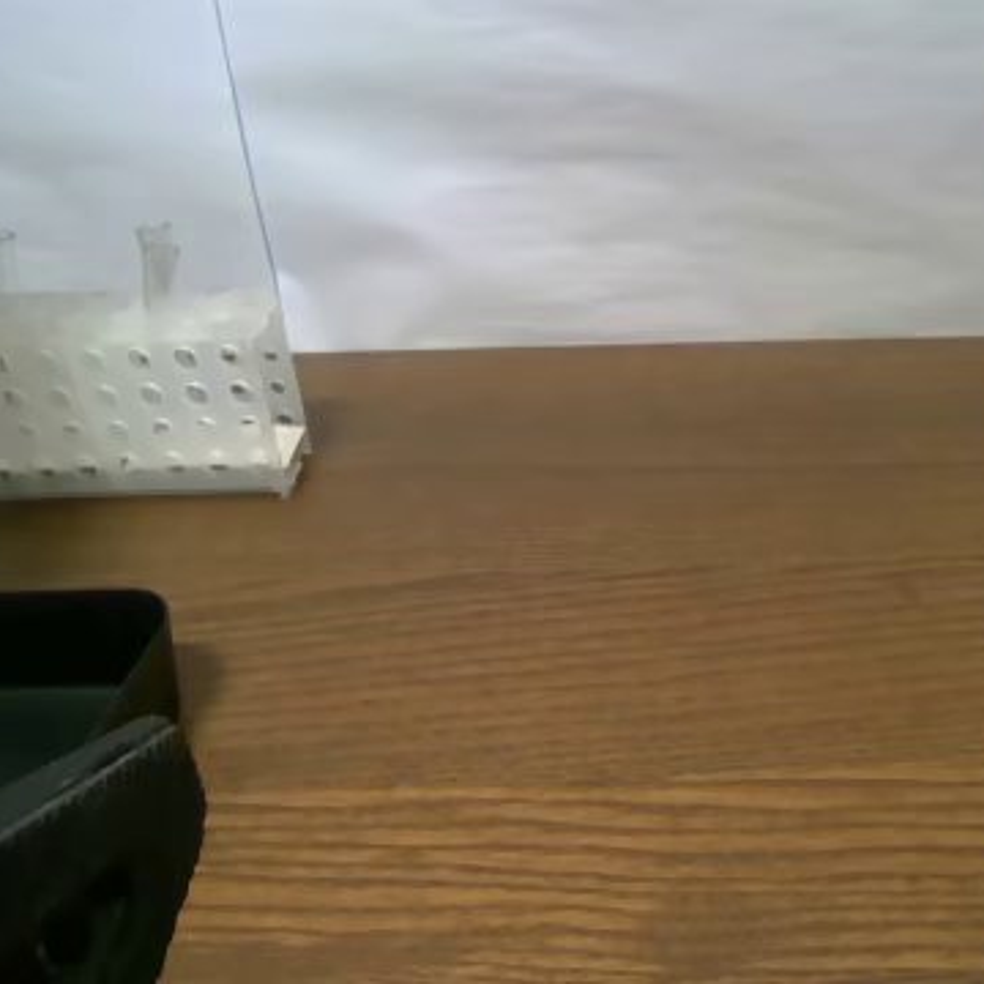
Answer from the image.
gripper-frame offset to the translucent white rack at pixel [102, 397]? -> 0.268 m left; 0.091 m down; 0.337 m forward
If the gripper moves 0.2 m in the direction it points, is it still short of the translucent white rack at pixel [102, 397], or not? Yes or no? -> yes
